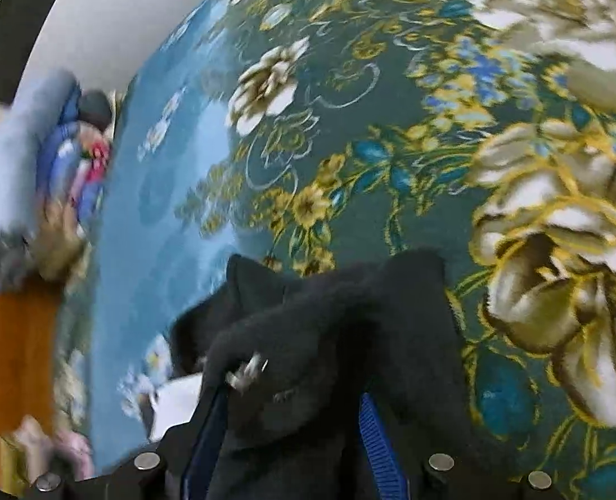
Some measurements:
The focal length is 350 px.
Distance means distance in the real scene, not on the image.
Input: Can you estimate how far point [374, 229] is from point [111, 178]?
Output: 91.5cm
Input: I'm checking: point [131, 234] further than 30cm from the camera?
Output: yes
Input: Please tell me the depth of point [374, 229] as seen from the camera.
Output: 25.2cm
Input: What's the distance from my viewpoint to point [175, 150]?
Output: 57.3cm
